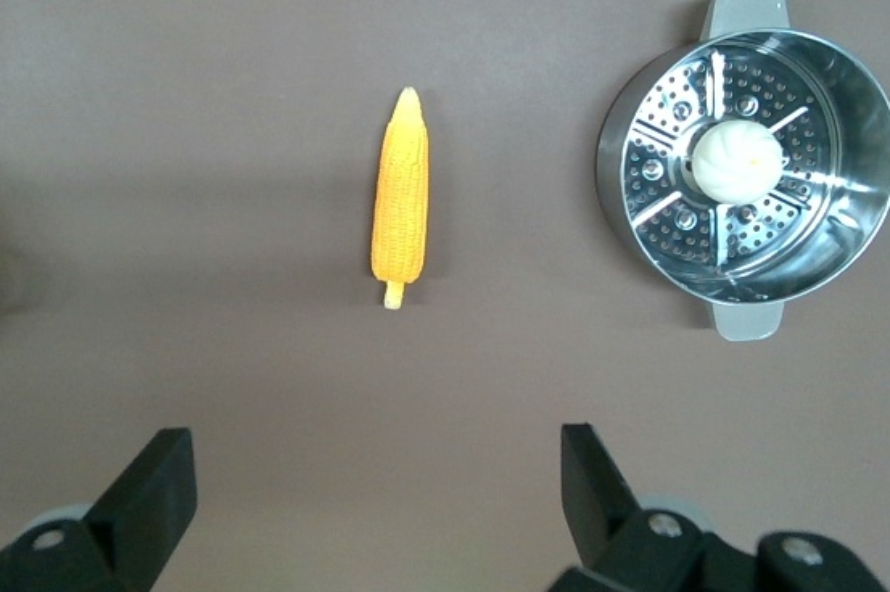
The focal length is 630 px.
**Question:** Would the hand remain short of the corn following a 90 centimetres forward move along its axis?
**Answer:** No.

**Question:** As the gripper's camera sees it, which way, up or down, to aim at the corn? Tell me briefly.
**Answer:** The answer is up.

